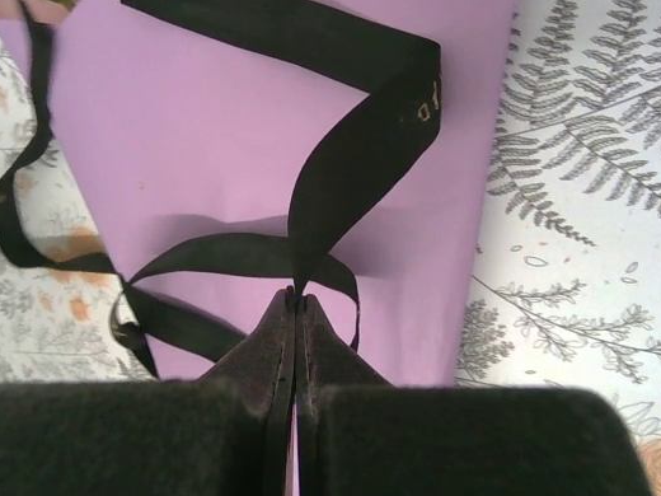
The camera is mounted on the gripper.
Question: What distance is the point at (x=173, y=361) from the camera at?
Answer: 11.7 in

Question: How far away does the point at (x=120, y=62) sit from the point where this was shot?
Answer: 9.5 in

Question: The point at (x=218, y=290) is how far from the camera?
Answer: 10.6 in

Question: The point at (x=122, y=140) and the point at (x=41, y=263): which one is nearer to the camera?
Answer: the point at (x=122, y=140)

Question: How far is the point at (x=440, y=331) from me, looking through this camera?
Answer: 8.9 in

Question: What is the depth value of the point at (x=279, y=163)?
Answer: 9.1 in

